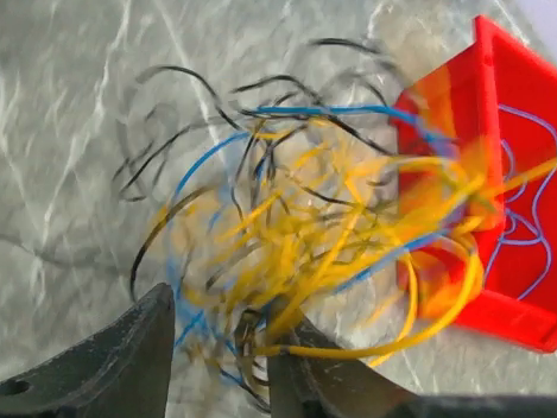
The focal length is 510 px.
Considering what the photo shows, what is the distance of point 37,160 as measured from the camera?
22.3 centimetres

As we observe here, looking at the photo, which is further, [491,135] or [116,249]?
[491,135]

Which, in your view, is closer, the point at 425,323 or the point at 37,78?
the point at 37,78

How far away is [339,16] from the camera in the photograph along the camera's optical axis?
0.377 meters

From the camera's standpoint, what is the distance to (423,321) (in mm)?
325

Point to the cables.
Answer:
[297,215]

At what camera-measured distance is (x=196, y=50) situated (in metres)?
0.294

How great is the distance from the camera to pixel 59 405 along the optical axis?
0.198 feet

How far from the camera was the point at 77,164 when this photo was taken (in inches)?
9.19

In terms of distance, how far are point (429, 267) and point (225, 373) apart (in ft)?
0.449

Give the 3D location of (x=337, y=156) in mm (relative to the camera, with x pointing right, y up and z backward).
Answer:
(37, 33, -329)

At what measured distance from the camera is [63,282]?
0.213 m

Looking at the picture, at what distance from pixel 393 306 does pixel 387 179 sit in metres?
0.084

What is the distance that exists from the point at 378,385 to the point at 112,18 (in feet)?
0.826

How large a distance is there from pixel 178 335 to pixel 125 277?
37 millimetres

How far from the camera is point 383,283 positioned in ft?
1.040

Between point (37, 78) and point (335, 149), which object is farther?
point (335, 149)

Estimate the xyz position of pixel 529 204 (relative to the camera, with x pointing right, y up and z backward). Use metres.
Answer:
(0.179, 0.003, -0.380)
